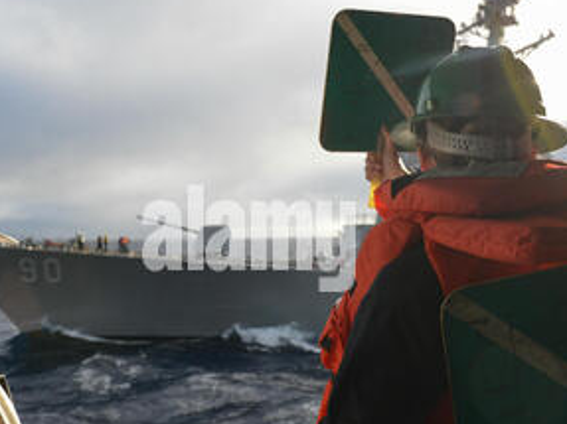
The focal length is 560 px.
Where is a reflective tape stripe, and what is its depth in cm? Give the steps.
Position in the image: (376, 66)
Opposite edges: (338, 14), (411, 117)
Apparent span = √((411 − 338)² + (117 − 14)²) = 126 px
Real span ≈ 25.2 cm
Depth = focal length × real span ÷ apparent span = 560 × 25.2 ÷ 126 = 112.0 cm
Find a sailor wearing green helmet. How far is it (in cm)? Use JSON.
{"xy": [435, 261], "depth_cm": 84.3}
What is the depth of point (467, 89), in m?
0.909
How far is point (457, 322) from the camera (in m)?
0.829
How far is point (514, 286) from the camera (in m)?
0.835
